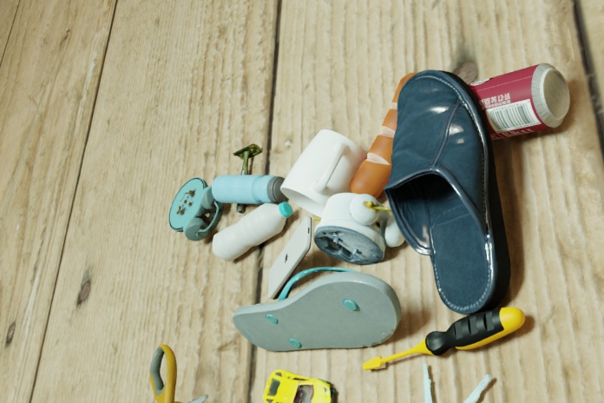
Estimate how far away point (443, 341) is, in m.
0.766
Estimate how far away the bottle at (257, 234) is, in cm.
108.2
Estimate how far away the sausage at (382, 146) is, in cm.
93.9
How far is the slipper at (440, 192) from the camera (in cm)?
78.6
